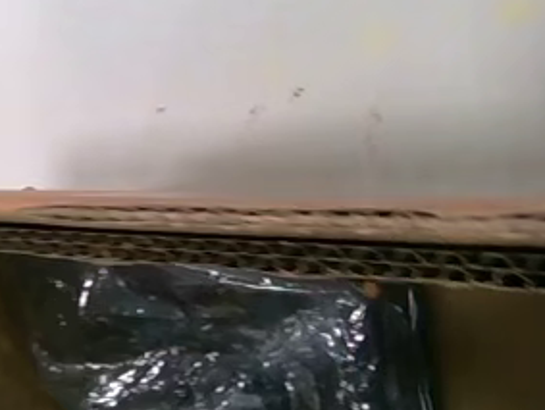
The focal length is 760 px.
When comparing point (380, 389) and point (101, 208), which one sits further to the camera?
point (380, 389)

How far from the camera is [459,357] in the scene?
26.3cm

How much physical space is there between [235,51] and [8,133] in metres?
0.141

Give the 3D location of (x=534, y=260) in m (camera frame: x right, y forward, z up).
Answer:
(0.037, 0.113, -0.008)

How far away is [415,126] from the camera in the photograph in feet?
0.932

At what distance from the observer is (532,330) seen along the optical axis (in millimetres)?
253

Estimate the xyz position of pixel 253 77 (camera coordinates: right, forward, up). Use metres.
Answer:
(-0.008, 0.314, 0.053)

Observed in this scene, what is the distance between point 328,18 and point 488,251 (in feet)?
0.659

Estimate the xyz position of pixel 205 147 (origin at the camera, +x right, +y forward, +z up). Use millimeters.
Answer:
(-29, 326, 25)

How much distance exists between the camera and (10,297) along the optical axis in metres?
0.287

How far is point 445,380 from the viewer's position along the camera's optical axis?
0.265 meters

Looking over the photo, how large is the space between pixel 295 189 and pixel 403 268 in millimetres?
185

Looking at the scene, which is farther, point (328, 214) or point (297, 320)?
point (297, 320)

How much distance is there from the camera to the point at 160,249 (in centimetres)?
14.2

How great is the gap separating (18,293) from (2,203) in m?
0.135

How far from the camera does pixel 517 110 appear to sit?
268 millimetres

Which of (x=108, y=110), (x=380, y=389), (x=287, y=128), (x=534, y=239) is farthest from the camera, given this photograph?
(x=108, y=110)

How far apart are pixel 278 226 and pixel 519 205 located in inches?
1.40

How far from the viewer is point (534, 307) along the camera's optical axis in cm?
25.3

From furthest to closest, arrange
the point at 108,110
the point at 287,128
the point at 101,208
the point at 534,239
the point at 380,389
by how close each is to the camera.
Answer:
the point at 108,110, the point at 287,128, the point at 380,389, the point at 101,208, the point at 534,239

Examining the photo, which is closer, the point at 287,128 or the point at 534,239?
the point at 534,239

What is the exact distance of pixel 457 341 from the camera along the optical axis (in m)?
0.264
